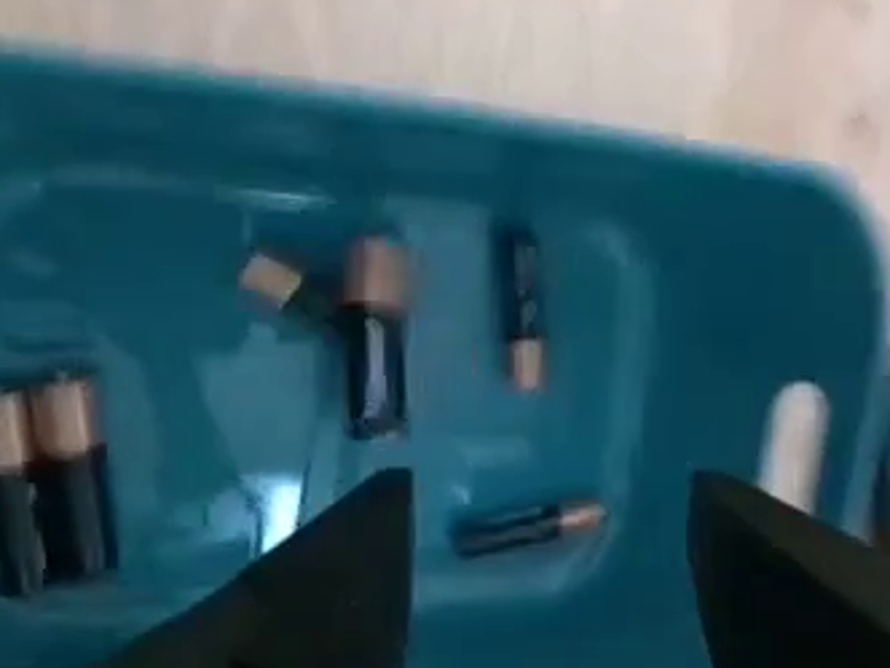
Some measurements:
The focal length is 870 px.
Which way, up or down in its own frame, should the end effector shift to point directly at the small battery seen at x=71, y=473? Down.
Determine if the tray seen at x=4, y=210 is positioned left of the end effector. Yes.
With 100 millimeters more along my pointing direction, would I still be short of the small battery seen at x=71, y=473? No.
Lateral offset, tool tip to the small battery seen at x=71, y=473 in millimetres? Left: 103 millimeters.
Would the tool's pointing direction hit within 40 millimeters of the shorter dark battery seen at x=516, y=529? No.
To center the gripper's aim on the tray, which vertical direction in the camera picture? Up.
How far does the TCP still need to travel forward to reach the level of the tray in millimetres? 95 millimeters.
